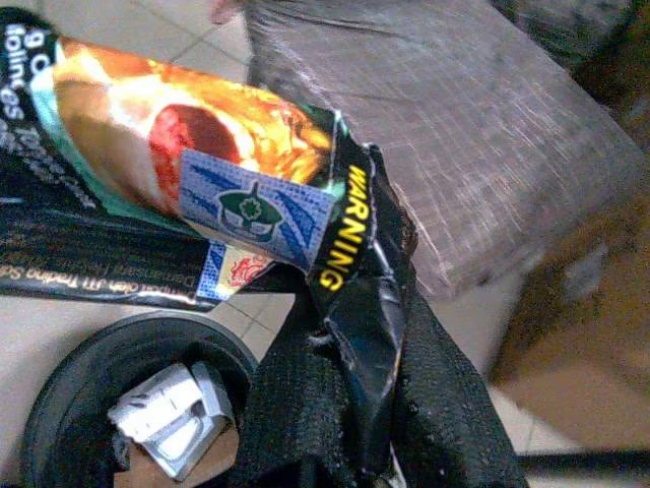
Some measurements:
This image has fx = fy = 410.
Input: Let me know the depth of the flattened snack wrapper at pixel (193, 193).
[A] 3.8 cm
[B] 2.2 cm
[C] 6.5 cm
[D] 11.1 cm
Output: C
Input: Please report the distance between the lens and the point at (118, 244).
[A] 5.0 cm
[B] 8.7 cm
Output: B
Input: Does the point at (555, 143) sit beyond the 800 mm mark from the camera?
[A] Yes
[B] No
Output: B
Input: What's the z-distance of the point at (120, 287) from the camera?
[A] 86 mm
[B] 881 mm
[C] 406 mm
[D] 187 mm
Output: A
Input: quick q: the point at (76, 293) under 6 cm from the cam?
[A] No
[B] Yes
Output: A
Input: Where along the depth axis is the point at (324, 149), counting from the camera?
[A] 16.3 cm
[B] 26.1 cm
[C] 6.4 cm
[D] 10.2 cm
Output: C
